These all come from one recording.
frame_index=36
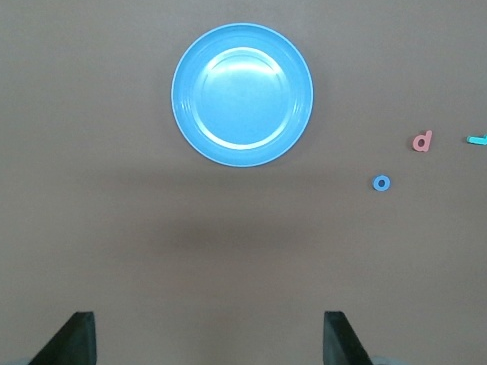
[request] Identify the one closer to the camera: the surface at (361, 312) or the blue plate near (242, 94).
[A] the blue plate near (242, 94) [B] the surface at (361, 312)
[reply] A
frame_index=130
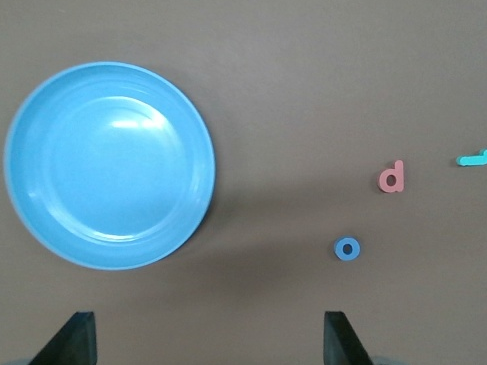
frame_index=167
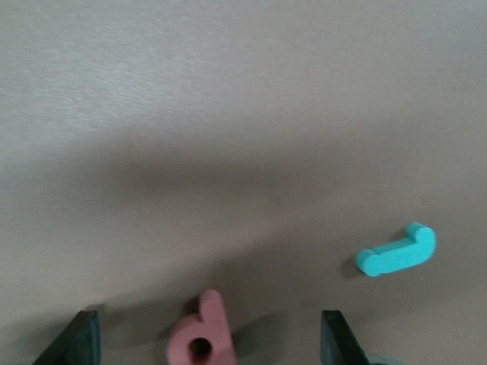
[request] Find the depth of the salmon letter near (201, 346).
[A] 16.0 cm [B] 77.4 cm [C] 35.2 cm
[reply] A
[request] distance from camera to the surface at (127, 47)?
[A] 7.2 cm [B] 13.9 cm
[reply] B
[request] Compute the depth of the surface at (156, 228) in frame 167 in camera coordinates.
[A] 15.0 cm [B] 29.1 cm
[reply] A
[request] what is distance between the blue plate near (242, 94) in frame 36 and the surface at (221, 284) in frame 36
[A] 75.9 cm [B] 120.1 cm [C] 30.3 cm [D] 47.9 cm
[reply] C
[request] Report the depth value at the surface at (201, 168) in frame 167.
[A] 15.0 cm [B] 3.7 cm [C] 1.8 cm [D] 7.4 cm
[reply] A
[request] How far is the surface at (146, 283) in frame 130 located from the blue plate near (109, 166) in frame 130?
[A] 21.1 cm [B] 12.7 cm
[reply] B
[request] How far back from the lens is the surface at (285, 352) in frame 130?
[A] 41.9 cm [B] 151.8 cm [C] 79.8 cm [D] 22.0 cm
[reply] A
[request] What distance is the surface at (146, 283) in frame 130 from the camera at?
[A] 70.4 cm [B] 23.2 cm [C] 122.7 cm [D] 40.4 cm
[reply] D
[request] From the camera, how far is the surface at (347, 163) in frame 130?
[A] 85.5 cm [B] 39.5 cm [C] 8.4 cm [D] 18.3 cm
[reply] B
